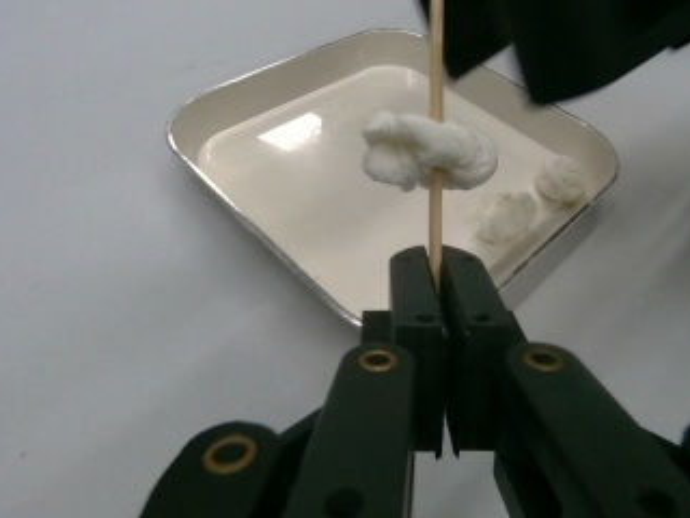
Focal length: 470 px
What's the straight distance from the spot at pixel (18, 484) over to the spot at pixel (423, 467) in cm? Number only.

10.7

Could you estimate how far the spot at pixel (162, 63) is from the camera in cm? Number only.

25.7

How far into the scene is the spot at pixel (423, 467), counting from the camera in cm? Number only.

13.2

